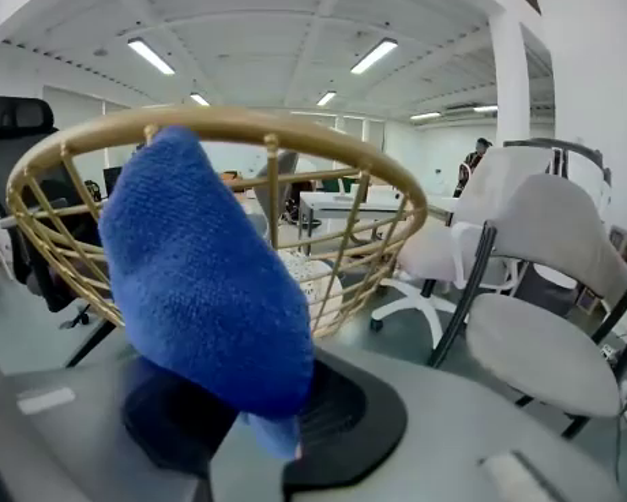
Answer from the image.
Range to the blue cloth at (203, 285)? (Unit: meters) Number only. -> 0.047
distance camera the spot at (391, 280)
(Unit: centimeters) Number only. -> 119.2
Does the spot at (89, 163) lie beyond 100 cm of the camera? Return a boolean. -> True
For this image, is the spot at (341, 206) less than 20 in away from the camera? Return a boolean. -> False
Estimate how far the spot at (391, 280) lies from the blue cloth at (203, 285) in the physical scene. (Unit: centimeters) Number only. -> 125.2
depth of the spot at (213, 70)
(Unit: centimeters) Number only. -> 277.9
